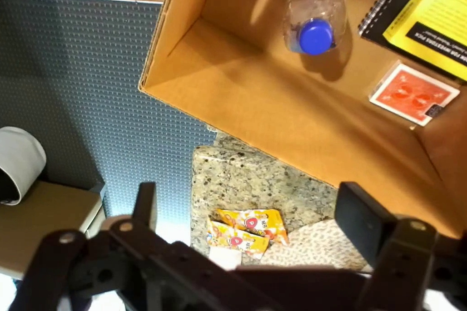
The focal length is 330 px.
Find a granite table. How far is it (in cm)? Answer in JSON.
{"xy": [248, 167], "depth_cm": 49.8}
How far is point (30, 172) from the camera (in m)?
1.720
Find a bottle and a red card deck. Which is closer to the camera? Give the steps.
Bottle: pixel (316, 37), depth ≈ 32.1 cm
Red card deck: pixel (414, 95), depth ≈ 47.1 cm
Compare the depths: 32.1 < 47.1
Closer to the camera: bottle
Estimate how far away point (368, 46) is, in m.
0.460
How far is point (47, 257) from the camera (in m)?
0.099
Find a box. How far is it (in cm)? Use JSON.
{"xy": [257, 108], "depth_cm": 36.5}
